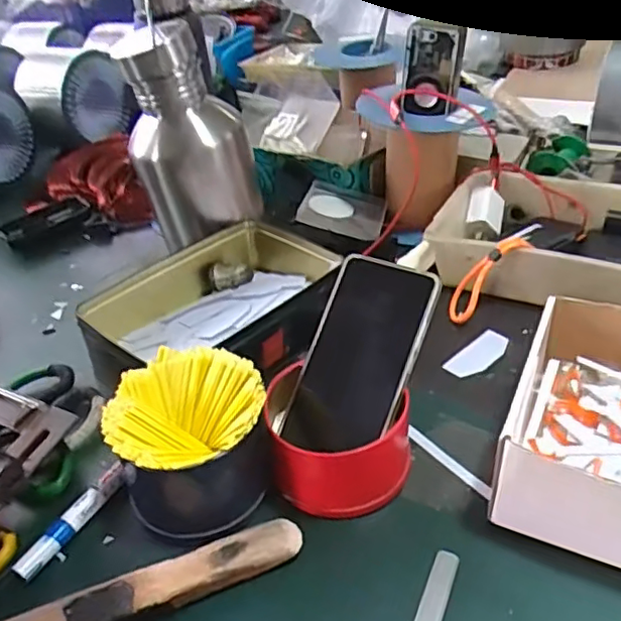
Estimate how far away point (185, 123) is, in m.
0.588
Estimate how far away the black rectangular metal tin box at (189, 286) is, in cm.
58.1
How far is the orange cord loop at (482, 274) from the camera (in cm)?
58.3
